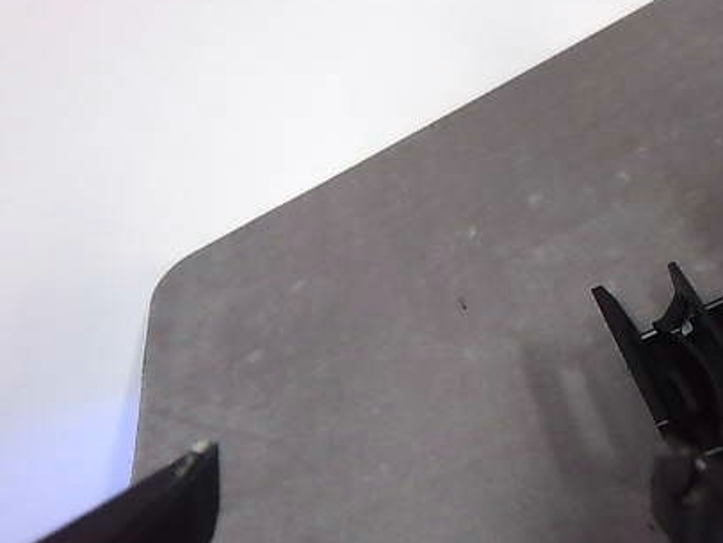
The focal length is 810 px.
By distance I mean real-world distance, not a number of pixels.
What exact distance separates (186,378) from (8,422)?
38.3 centimetres

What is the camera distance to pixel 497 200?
0.747 meters

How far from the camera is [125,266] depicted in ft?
3.122

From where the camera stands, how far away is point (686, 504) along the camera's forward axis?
0.112m

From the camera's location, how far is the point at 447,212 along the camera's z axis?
77.2cm

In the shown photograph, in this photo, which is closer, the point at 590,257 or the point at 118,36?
the point at 590,257

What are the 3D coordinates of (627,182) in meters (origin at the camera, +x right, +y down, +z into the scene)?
(0.227, -0.077, 0.677)

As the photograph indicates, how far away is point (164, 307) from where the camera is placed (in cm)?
90.9

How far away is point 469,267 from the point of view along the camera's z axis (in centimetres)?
70.8

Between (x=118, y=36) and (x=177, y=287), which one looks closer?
(x=118, y=36)

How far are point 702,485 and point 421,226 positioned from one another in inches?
26.57

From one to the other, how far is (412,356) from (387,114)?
1.031 ft

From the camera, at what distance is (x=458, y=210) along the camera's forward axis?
0.764 m

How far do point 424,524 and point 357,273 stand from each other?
0.286 meters

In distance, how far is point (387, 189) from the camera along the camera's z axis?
2.774 feet

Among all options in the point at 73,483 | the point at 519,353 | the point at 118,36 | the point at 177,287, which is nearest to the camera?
the point at 519,353

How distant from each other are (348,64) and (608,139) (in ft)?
0.903

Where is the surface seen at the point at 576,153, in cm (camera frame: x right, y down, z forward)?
(19.7, -10.9, 73.4)

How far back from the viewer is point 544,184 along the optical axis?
28.69 inches

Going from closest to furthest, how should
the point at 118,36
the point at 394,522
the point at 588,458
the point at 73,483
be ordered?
the point at 588,458 → the point at 394,522 → the point at 118,36 → the point at 73,483

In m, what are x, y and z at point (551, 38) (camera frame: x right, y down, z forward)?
(0.198, -0.244, 0.842)

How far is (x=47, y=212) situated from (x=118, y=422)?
1.051 feet

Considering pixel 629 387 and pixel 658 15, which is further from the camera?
pixel 658 15
